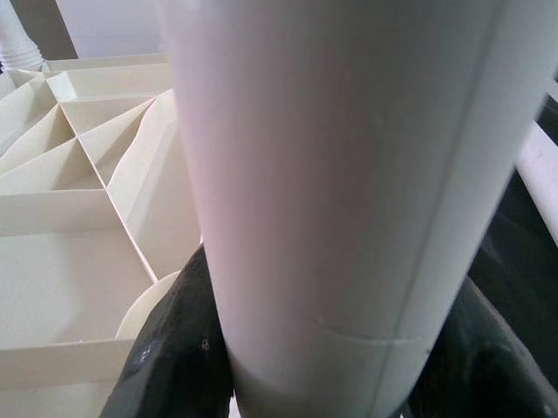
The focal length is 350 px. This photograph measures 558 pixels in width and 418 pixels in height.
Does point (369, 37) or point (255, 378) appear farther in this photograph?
point (255, 378)

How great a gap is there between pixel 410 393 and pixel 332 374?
1.9 centimetres

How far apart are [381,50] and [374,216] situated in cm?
2.0

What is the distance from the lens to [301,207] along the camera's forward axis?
0.157 ft

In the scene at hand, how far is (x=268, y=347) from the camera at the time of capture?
54mm

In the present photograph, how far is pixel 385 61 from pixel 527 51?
16mm

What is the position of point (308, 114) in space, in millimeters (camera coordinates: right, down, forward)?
(4, -11, 42)

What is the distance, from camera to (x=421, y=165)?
0.044 m

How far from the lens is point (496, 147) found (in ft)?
0.148

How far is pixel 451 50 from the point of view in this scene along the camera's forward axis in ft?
0.122

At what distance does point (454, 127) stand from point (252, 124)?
0.080 ft

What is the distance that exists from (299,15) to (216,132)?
0.018m

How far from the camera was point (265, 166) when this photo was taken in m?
0.047

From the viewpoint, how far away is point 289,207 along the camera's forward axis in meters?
0.048

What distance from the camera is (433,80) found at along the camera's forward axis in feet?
0.126

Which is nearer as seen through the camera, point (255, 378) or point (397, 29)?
point (397, 29)

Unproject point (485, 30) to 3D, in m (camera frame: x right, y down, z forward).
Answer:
(0.021, -0.018, 0.036)

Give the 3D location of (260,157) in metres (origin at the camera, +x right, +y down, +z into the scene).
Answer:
(-0.002, -0.006, 0.046)

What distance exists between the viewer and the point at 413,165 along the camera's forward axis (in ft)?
0.143
